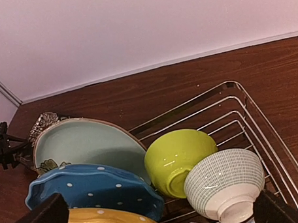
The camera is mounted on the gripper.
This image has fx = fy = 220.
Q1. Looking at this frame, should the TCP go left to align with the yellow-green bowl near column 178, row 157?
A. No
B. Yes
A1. A

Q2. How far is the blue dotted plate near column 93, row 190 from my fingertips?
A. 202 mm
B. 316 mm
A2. A

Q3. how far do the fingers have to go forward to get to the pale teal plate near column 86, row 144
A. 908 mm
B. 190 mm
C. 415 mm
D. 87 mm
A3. B

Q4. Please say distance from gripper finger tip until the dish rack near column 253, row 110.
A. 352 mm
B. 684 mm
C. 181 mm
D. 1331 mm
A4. A

